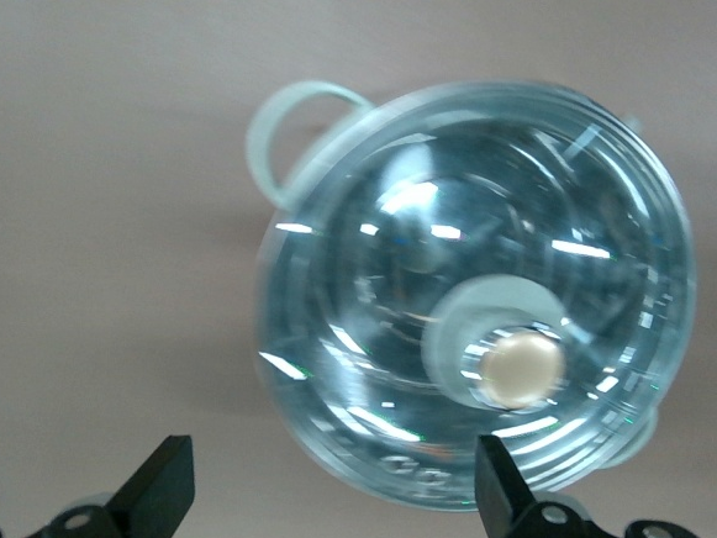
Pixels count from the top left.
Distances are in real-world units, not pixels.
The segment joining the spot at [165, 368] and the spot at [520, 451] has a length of 28.8 cm.
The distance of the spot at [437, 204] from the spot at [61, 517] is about 26.0 cm.
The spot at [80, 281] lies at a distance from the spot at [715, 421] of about 59.0 cm.
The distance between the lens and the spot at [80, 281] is 38.2 cm.
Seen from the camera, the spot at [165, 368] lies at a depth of 40.7 cm.
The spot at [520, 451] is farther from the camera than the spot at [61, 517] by 18.5 cm.
